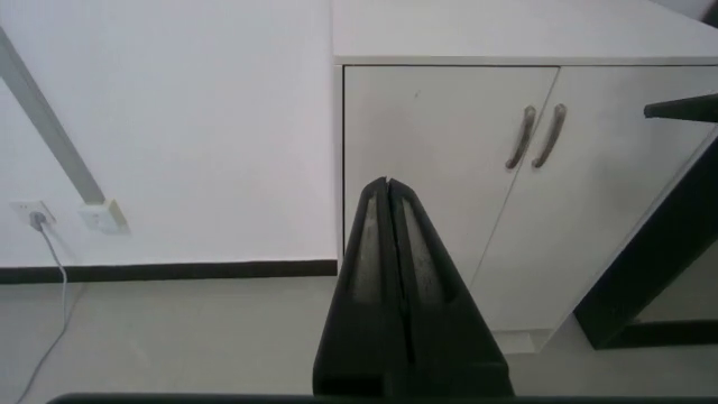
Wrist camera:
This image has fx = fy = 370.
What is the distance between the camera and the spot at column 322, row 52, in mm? 607mm
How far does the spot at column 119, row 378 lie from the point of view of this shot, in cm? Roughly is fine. 82cm
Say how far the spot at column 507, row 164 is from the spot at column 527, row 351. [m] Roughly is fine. 0.63m
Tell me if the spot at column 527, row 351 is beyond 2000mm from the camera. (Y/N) N
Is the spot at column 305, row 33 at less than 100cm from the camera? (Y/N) Y
